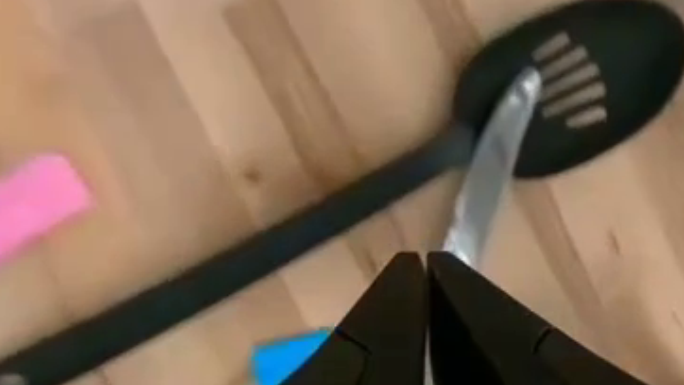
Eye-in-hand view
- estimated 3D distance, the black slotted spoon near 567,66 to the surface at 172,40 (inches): 6.7
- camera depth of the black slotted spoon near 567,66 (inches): 10.1
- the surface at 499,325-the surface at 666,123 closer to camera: surface at 499,325
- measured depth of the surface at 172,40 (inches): 10.6
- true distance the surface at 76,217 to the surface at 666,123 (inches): 10.7
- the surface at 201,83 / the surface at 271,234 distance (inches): 2.9
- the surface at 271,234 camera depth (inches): 10.6
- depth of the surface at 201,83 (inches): 10.7
